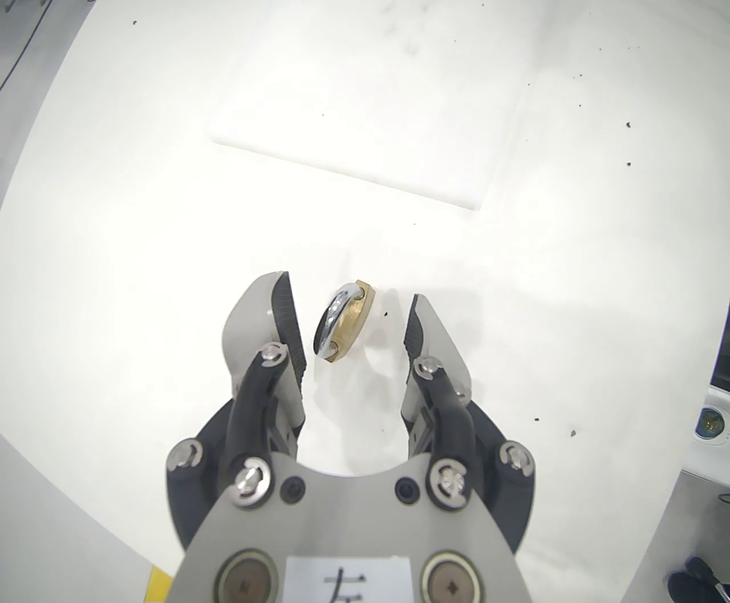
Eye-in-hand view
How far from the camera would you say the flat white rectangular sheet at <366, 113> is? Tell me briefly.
I'd estimate 178 millimeters.
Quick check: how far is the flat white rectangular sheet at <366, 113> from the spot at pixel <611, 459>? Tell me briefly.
Looks like 259 millimeters.
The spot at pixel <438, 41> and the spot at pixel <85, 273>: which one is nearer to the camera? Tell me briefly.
The spot at pixel <438, 41>.
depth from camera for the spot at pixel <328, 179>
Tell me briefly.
Its depth is about 180 millimeters.
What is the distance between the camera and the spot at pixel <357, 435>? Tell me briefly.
Around 167 millimeters.
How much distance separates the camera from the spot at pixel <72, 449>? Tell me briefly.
Its depth is about 201 millimeters.
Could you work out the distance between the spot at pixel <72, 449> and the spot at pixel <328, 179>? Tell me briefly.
I'd say 292 millimeters.
